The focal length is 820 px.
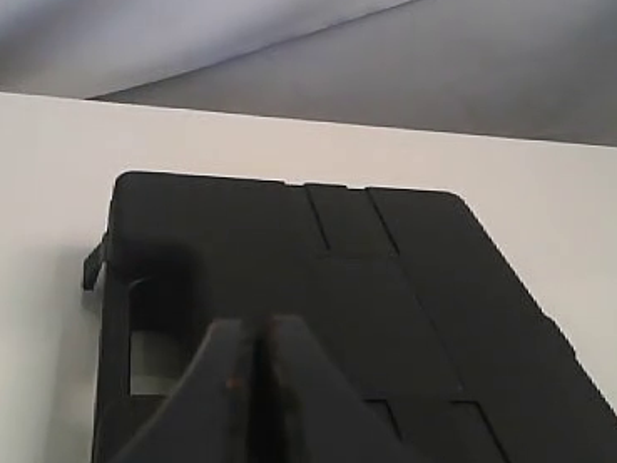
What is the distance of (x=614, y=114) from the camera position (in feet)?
3.774

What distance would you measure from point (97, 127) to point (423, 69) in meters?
0.531

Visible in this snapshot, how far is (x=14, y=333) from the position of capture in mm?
419

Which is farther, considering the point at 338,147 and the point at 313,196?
the point at 338,147

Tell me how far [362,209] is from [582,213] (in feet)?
0.937

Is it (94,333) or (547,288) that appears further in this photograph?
(547,288)

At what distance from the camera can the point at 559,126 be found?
3.748 feet

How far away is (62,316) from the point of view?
1.435ft

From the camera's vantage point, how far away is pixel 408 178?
0.659 meters

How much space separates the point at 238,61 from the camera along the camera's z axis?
993 millimetres

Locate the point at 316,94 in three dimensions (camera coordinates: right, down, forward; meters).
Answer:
(0.011, -0.174, 1.040)

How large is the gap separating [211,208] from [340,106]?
2.183 feet

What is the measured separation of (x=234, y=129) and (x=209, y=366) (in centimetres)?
59.5

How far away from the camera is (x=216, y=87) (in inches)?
39.64

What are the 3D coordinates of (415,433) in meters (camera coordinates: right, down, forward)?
(0.036, 0.068, 0.286)

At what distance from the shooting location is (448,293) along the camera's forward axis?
1.222 feet

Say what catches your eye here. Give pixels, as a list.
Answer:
- case (387,348)

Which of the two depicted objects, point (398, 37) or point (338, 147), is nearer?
point (338, 147)
